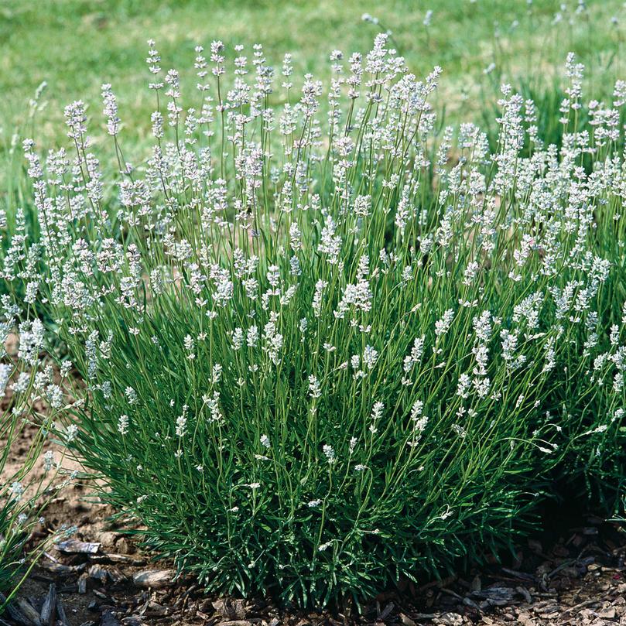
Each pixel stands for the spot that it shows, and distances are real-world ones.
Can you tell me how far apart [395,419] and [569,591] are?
0.99 meters

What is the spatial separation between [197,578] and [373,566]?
719 millimetres

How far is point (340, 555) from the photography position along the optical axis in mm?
3014

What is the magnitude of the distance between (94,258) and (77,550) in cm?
124

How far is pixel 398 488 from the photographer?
9.19ft

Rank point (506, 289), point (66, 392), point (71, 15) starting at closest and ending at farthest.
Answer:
1. point (506, 289)
2. point (66, 392)
3. point (71, 15)

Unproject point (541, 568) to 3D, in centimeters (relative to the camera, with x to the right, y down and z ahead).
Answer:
(91, 102, 331)

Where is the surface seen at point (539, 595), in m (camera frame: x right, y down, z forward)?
(0.87, 1.08, 3.17)

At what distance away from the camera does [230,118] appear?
3.03m

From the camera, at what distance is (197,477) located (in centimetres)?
293

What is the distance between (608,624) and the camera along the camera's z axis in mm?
2959

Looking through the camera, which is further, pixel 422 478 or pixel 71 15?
pixel 71 15

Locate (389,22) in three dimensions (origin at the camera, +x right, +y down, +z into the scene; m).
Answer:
(0.90, -3.42, 9.77)

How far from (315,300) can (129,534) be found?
4.69 feet

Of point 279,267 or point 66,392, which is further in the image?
point 66,392

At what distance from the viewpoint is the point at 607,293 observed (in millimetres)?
3473

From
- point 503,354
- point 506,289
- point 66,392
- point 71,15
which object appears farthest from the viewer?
point 71,15

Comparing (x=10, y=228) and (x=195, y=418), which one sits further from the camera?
(x=10, y=228)

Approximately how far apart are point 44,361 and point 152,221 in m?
1.19

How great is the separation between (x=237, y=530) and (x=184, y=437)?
390 millimetres

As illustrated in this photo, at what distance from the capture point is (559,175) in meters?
3.21

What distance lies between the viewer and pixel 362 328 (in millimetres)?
2641

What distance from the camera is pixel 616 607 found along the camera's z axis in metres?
3.06
